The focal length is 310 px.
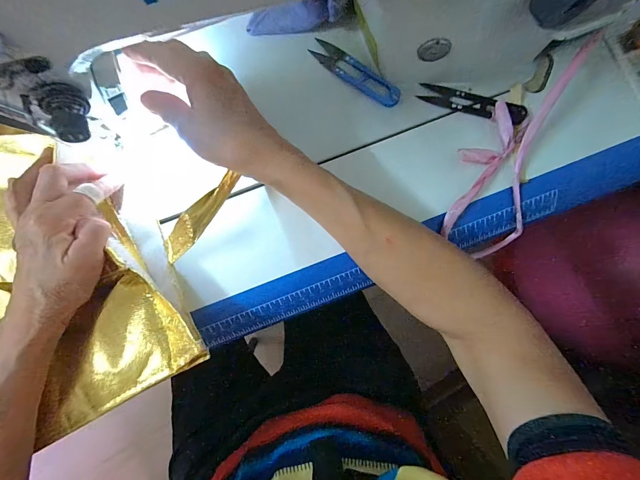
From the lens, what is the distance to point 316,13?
29.5 cm

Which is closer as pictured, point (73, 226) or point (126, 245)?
point (73, 226)

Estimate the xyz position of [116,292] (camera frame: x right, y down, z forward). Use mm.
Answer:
(-177, 45, 270)

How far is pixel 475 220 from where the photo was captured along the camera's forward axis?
291 mm

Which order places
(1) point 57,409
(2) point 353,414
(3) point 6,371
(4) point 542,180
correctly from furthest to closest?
(2) point 353,414, (4) point 542,180, (1) point 57,409, (3) point 6,371

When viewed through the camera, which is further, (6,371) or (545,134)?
(545,134)

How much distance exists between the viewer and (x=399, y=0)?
0.278m

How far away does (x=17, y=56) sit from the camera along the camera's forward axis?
146 millimetres

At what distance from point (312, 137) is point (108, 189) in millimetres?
187

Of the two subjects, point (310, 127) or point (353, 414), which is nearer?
point (310, 127)

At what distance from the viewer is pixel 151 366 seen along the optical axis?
0.843 feet

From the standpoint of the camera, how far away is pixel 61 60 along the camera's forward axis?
157 millimetres

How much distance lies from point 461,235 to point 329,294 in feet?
0.449

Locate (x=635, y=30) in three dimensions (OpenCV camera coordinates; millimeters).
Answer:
(294, -195, 289)

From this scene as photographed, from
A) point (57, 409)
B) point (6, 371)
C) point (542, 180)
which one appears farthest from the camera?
point (542, 180)

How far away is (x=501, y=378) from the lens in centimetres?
22.3

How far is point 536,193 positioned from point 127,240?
382mm

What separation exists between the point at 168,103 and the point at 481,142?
26.5 centimetres

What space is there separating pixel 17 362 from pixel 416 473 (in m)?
0.318

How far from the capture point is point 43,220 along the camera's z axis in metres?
0.231

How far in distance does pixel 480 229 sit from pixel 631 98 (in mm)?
187

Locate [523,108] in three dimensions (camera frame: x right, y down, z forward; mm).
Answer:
(187, -121, 285)

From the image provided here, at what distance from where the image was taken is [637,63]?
0.299 meters
